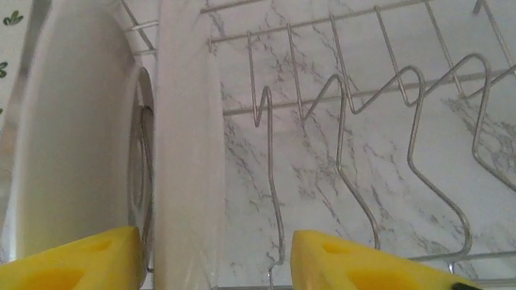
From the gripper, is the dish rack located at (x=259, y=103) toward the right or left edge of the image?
right
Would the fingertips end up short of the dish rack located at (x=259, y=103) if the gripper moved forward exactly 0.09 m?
yes
